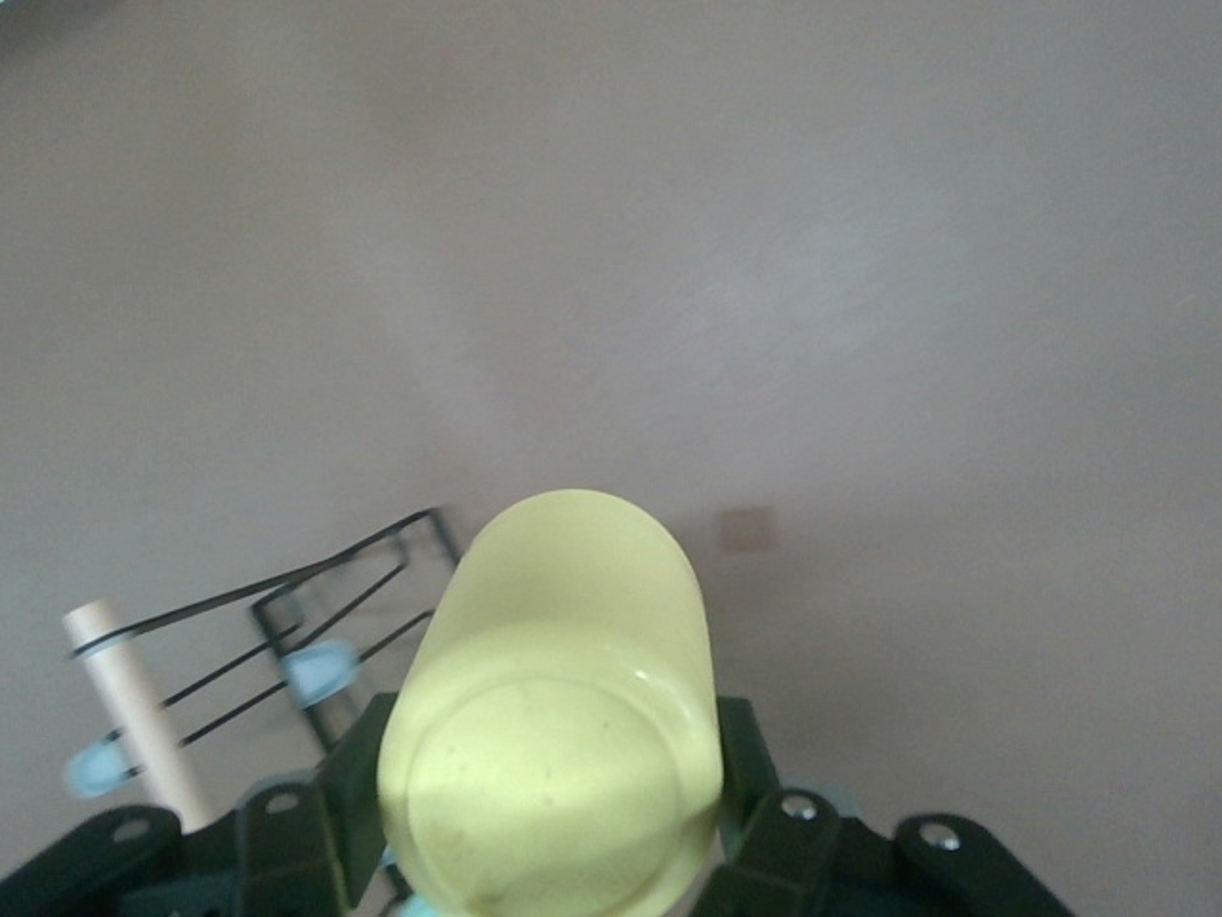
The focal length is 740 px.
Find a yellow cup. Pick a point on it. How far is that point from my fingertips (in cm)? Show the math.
Where the fingertips would meet: pixel (567, 730), depth ≈ 16.4 cm
Yellow cup: pixel (548, 765), depth ≈ 11.4 cm
Forward = object depth - fingertip depth = 11.4 - 16.4 = -5.0 cm
Right of the fingertips ≈ 0.0 cm
Down from the fingertips ≈ -1.3 cm
Total distance = √(forward² + right² + down²) = √((-5.0)² + 0.0² + (-1.3)²) = 5.2 cm
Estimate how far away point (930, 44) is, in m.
0.363
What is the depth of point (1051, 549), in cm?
36.8
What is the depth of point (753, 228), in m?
0.384
